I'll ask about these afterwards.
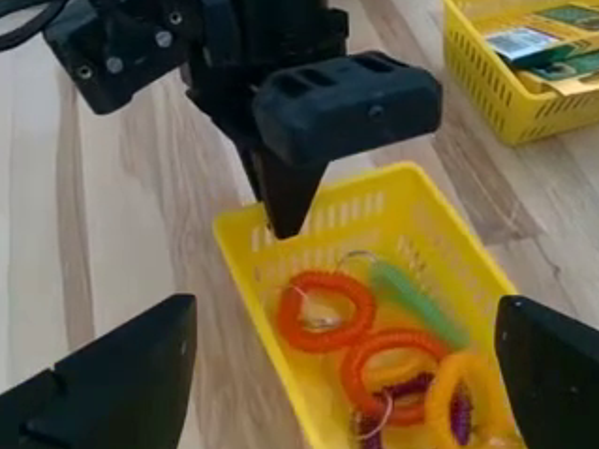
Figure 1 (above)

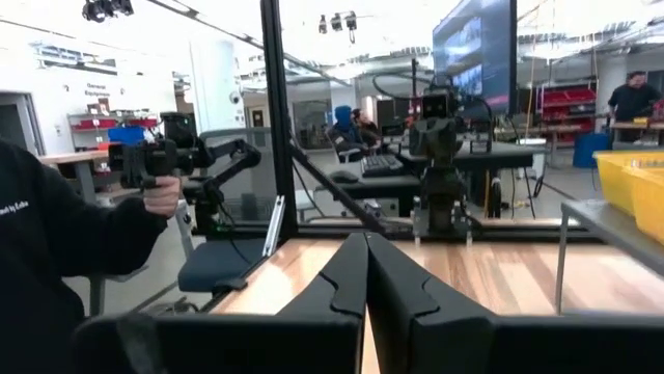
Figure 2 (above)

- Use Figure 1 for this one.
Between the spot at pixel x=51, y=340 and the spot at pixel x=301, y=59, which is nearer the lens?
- The spot at pixel x=301, y=59.
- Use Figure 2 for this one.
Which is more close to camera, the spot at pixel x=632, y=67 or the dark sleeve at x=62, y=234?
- The dark sleeve at x=62, y=234.
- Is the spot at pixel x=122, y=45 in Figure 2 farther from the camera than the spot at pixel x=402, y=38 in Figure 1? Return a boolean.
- True
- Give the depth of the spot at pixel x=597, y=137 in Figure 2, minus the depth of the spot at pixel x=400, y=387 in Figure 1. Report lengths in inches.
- 186.4in.
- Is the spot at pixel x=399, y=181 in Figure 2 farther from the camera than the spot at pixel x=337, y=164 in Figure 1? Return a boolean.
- True
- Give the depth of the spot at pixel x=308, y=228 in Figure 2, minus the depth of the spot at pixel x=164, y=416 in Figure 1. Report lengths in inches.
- 30.2in.
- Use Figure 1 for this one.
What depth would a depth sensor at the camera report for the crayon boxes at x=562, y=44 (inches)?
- Approx. 14.9in.
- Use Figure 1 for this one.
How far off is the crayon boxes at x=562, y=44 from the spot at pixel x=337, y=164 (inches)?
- Approx. 6.2in.
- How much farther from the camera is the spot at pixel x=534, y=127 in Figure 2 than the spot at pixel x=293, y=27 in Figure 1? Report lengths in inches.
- 201.2in.
